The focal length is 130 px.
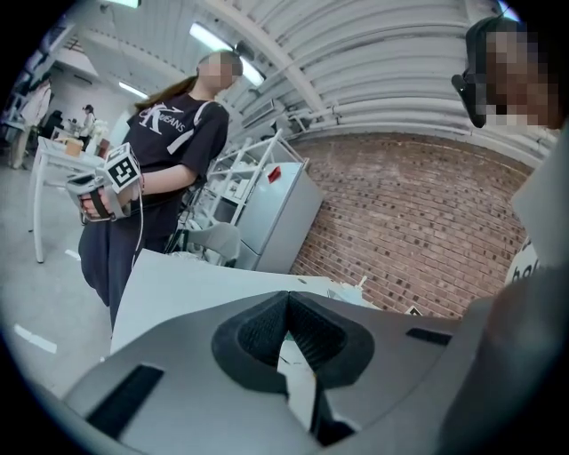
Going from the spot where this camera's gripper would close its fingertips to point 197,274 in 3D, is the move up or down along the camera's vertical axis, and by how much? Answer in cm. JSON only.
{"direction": "down", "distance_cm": 9.2}

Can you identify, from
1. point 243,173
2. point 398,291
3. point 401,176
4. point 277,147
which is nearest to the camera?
point 398,291

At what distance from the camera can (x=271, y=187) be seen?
1199 millimetres

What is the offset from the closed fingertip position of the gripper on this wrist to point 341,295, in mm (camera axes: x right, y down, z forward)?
(187, 192, 314)

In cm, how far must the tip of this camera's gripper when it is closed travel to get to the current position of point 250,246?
108.5

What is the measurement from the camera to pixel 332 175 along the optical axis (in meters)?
1.551

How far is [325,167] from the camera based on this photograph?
1.656 meters

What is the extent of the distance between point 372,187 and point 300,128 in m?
1.519

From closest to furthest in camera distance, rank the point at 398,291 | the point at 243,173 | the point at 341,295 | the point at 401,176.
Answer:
the point at 341,295 → the point at 398,291 → the point at 401,176 → the point at 243,173

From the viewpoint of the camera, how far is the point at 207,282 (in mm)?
341

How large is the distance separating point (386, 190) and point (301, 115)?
1.577 m

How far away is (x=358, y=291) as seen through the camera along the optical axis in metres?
0.420

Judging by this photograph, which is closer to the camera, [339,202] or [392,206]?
[392,206]

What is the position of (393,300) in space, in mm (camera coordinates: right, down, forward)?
(849, 597, 822)

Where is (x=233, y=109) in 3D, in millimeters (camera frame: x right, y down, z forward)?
(-1165, -2556, 2296)

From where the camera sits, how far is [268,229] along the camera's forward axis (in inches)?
41.83

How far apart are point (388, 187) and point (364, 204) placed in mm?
299

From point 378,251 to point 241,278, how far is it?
1113mm

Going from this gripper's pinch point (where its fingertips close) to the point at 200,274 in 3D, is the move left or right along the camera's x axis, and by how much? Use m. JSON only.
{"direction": "left", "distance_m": 0.271}

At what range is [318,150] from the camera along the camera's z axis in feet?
6.006

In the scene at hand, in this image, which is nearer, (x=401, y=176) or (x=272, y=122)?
(x=401, y=176)

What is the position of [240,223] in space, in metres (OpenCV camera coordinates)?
(-0.476, -0.025, 1.352)

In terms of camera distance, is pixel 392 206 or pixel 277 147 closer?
pixel 392 206

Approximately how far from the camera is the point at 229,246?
3.438ft

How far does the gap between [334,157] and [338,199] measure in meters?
0.640

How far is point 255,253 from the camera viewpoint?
3.535ft

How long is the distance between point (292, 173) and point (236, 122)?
296.9 cm
